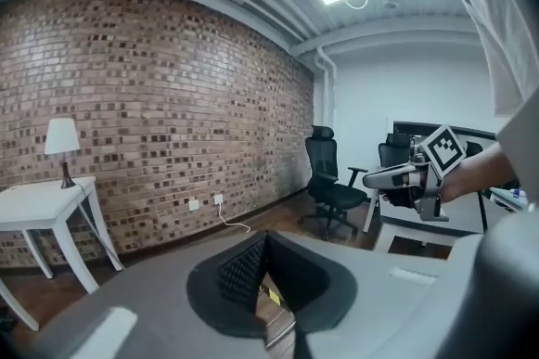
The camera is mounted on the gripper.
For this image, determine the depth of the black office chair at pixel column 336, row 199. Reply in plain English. It's 1.183 metres away.
